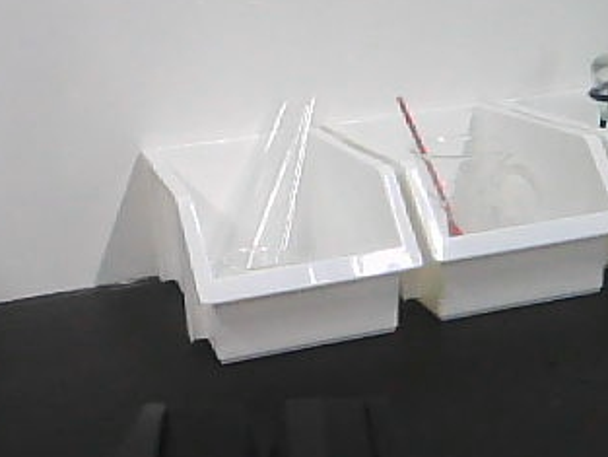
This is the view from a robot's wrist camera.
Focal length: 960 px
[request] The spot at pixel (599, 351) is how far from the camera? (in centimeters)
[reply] Approximately 62.1 centimetres
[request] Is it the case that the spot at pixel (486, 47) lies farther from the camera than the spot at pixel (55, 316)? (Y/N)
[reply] Y
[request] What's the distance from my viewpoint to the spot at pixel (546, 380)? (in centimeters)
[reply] Approximately 59.0 centimetres
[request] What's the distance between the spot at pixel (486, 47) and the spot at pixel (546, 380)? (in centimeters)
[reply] Approximately 38.3 centimetres
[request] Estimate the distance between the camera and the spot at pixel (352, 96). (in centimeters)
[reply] Approximately 84.7 centimetres
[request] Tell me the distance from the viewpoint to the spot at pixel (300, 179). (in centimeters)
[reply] Approximately 80.7 centimetres
